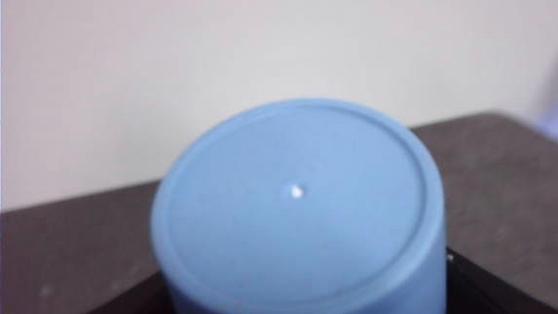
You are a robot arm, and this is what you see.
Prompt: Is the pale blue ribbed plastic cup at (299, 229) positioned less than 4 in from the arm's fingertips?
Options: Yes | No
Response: Yes

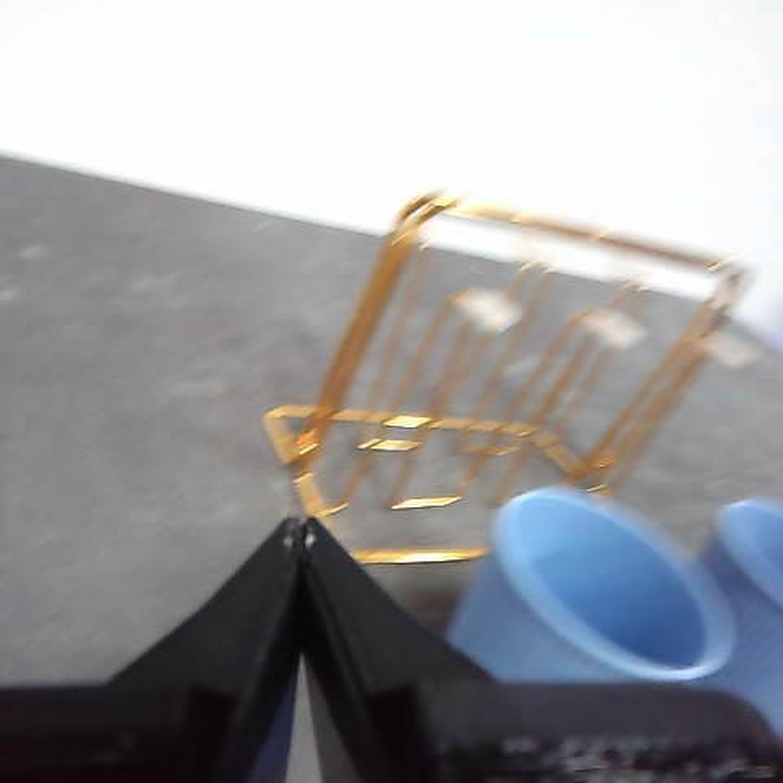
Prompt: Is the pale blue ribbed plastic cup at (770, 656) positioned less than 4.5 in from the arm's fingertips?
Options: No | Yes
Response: No

